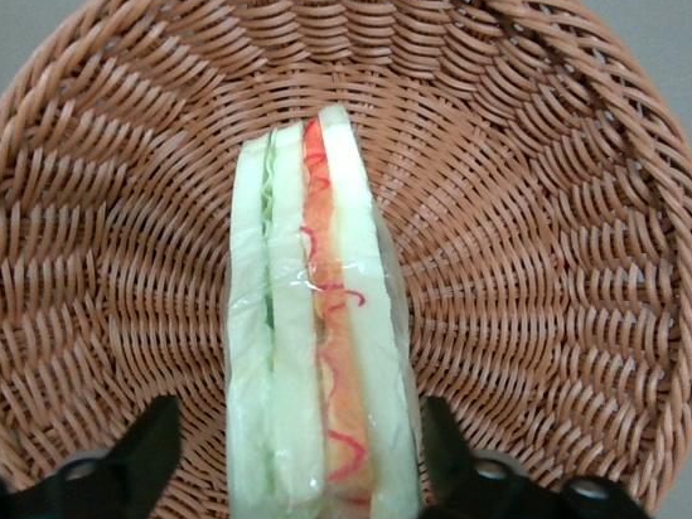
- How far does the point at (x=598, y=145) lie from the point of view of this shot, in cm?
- About 18.1 cm from the camera.
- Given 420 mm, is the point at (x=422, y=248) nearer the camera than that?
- yep
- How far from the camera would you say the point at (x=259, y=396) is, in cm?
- It's roughly 12.9 cm from the lens.
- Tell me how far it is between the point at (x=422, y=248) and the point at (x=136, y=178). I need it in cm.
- 13.1 cm or so.
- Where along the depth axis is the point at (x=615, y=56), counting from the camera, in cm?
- That's 16.3 cm.
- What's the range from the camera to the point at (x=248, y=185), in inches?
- It's 7.0 in away.
